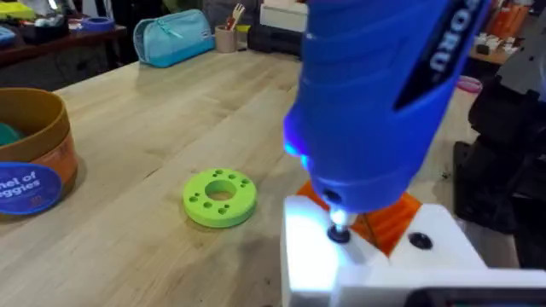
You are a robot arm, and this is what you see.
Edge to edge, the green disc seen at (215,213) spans 85 mm.
